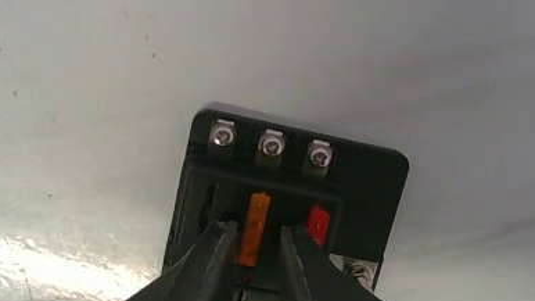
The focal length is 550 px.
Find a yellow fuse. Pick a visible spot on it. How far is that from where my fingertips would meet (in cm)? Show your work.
Where the fingertips would meet: pixel (246, 235), depth ~ 14.9 cm
Yellow fuse: pixel (255, 222), depth ~ 16.8 cm
Ahead = object depth - fingertip depth = 16.8 - 14.9 = 1.9 cm
Right of the fingertips ~ 0.2 cm
Down from the fingertips ~ -0.2 cm
Straight-line distance = sqrt(ahead**2 + right**2 + down**2) = sqrt(1.9**2 + 0.2**2 + (-0.2)**2) = 1.9 cm
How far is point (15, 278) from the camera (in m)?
0.178
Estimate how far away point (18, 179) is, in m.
0.171
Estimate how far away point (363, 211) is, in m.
0.179
